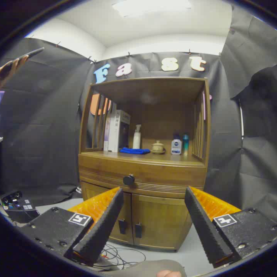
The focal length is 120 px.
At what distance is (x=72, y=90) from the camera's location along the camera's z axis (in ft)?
4.105

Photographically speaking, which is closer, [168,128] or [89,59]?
[168,128]

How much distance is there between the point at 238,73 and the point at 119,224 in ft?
4.666

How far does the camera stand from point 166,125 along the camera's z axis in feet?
2.518

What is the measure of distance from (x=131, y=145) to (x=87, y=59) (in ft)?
5.411

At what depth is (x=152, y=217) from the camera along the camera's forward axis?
42.0cm

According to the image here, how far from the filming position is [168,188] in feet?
1.333

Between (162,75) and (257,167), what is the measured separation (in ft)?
4.138

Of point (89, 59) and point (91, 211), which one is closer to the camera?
point (91, 211)

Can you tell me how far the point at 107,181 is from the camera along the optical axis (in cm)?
48.2

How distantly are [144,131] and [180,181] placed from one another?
48.7cm

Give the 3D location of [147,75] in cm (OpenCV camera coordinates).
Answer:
(7.3, -76.2, 114.9)

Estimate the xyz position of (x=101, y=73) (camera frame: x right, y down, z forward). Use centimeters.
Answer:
(-53.2, -98.6, 136.9)

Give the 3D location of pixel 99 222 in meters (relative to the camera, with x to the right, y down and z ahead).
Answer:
(-0.035, 0.073, 0.071)

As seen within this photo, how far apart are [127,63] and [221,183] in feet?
5.785

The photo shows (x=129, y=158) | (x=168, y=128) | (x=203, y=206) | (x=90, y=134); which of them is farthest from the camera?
(x=90, y=134)

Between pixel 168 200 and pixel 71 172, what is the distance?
4.306 ft

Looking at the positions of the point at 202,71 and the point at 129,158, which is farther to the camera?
the point at 202,71

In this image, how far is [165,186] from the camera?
1.346 ft

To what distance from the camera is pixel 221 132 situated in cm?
84.8

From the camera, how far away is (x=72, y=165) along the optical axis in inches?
51.56

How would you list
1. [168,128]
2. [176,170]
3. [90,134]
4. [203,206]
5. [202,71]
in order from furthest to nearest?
[90,134]
[202,71]
[168,128]
[176,170]
[203,206]

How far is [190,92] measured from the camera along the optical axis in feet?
1.732
